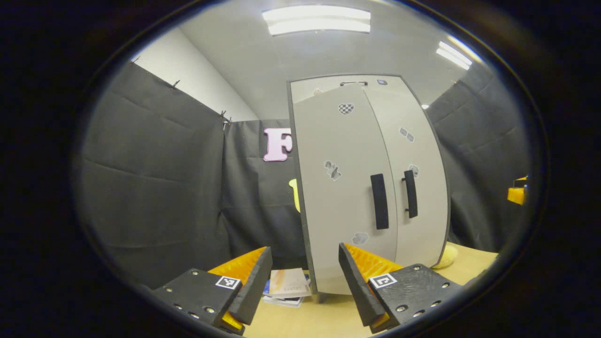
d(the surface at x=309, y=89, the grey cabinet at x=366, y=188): 0.478 metres
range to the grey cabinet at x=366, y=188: 0.360 metres
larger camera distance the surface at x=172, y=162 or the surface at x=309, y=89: the surface at x=172, y=162
